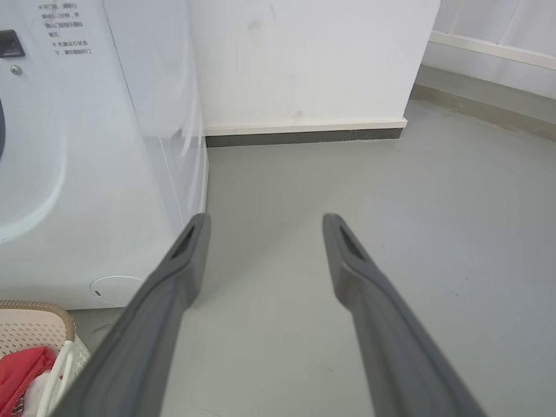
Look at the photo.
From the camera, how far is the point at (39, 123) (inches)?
The camera is separated from the point at (39, 123) by 11.1 in.

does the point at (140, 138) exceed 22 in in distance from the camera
No.

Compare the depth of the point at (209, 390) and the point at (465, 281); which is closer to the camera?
When the point at (209, 390) and the point at (465, 281) are compared by distance to the camera, the closer is the point at (209, 390).

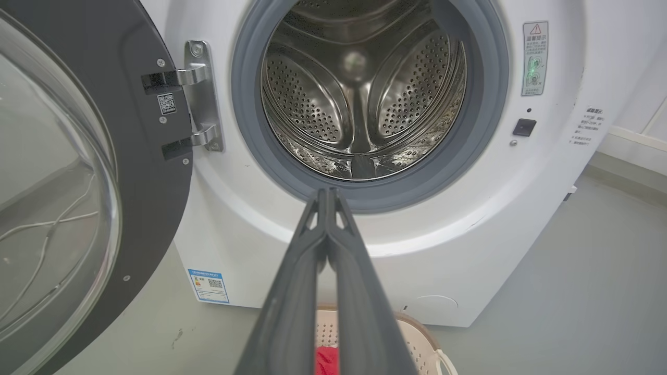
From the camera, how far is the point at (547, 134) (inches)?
The camera is separated from the point at (547, 134) by 12.7 in.

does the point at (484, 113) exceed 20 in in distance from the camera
No.

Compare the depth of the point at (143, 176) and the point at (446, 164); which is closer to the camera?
When the point at (143, 176) and the point at (446, 164) are compared by distance to the camera, the closer is the point at (143, 176).

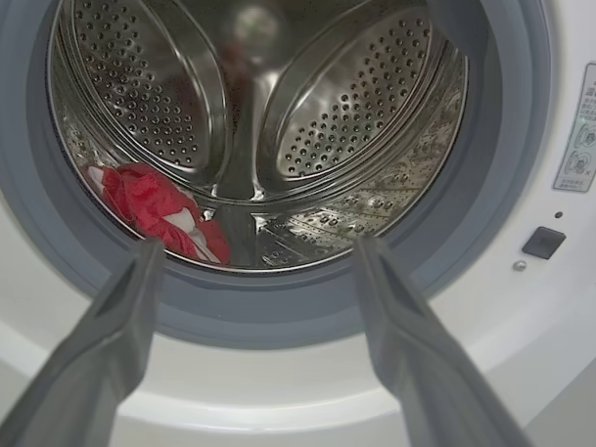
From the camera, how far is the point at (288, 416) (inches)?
The camera is separated from the point at (288, 416) by 16.7 in.

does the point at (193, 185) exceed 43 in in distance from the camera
No.

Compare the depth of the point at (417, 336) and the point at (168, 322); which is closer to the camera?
When the point at (417, 336) and the point at (168, 322) are compared by distance to the camera, the closer is the point at (417, 336).

